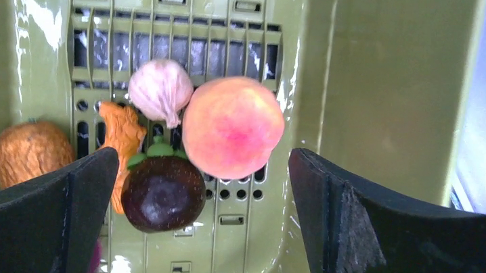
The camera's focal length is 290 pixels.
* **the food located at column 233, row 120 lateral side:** right
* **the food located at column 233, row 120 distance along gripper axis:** 42 mm
